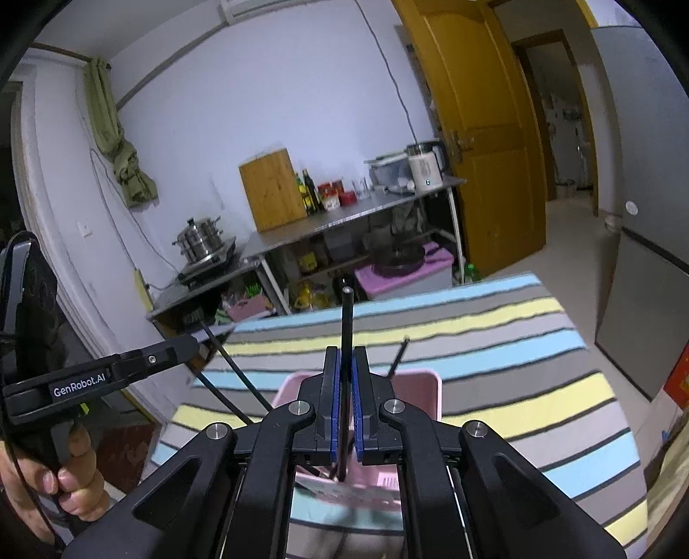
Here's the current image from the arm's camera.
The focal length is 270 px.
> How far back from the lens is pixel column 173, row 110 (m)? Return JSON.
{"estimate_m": 1.13}
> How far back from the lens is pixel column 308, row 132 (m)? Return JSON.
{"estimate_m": 1.38}
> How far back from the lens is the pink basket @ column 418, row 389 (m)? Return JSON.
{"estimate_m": 0.21}
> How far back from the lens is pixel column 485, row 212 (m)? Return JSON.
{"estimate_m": 1.41}
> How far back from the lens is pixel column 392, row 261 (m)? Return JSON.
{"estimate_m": 1.41}
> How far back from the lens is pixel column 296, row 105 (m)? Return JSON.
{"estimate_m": 1.29}
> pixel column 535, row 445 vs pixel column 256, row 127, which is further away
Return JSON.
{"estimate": "pixel column 256, row 127"}
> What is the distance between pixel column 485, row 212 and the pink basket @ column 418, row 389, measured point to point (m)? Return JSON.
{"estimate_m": 1.55}
